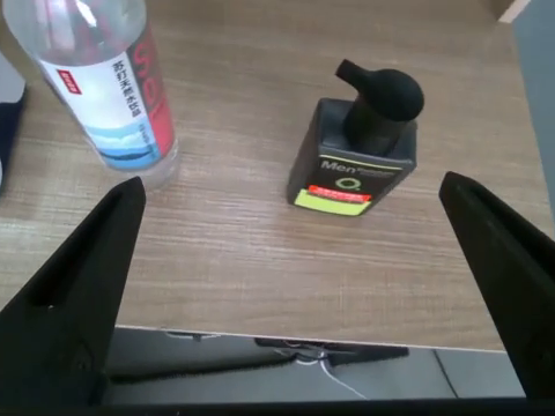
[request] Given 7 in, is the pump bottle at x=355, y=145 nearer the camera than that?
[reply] no
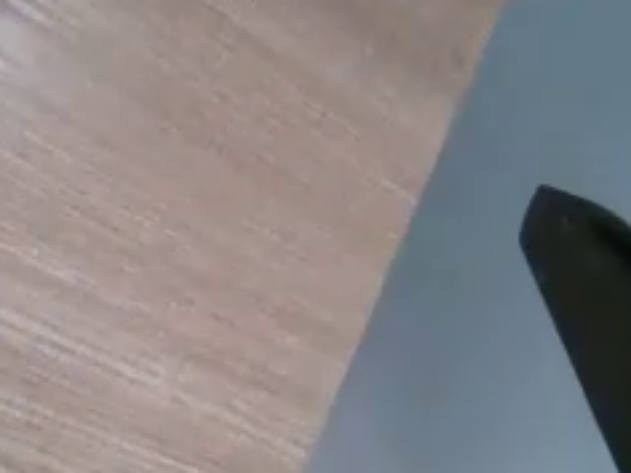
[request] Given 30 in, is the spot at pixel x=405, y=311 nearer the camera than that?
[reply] no
